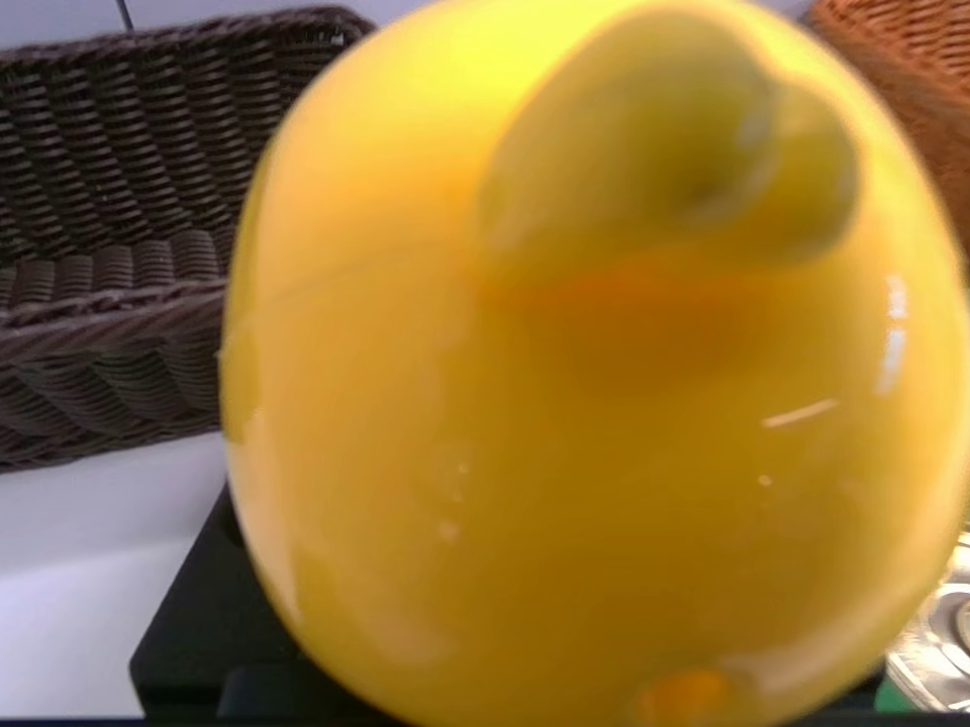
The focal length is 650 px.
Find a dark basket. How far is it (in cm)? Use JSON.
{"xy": [2, 188], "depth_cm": 32.5}
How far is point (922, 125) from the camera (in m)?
0.28
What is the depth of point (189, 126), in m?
0.33
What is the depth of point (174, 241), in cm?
35.6
